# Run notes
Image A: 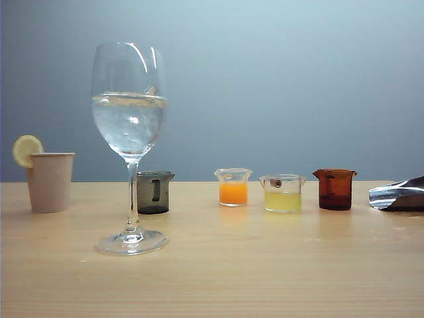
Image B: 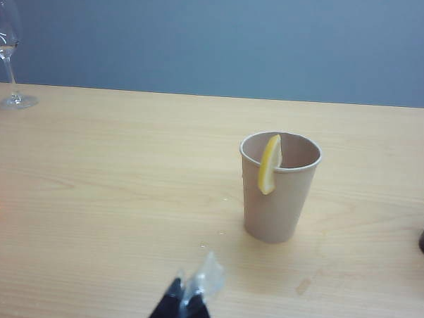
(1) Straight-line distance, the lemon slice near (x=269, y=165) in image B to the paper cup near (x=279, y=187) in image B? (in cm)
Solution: 3.9 cm
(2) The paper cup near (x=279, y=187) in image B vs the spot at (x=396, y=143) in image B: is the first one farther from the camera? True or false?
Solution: False
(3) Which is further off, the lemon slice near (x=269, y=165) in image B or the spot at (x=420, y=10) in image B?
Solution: The spot at (x=420, y=10) in image B
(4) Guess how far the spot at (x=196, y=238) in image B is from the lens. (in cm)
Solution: 31.9 cm
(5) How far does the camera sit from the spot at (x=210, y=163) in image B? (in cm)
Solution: 44.9 cm
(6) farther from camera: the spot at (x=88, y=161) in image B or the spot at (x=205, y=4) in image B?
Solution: The spot at (x=205, y=4) in image B
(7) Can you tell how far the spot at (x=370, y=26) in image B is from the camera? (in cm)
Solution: 60.3 cm
